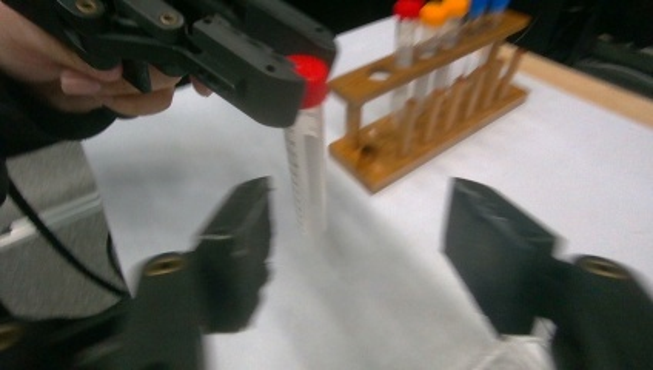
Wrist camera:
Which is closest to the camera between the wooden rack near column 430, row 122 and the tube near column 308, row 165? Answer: the tube
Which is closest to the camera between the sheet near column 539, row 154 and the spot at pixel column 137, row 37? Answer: the spot at pixel column 137, row 37
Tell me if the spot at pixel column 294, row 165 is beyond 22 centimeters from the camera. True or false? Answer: false
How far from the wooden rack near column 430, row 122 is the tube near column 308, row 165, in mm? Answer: Roughly 187 millimeters.
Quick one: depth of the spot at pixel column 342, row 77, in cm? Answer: Close to 27.8 centimeters.
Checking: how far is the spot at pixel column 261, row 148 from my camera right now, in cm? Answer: Roughly 35.2 centimeters.
